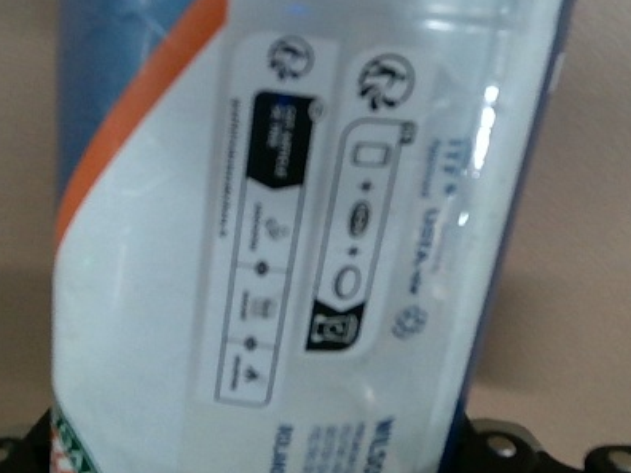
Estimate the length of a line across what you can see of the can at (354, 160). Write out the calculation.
Actual size ≈ 6.6 cm
Endpoints: (60, 159), (525, 161)
Size in the image = √((525 - 60)² + (161 - 159)²) = 465 px
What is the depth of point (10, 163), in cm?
14.6
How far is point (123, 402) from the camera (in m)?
0.09
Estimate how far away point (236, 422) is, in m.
0.08
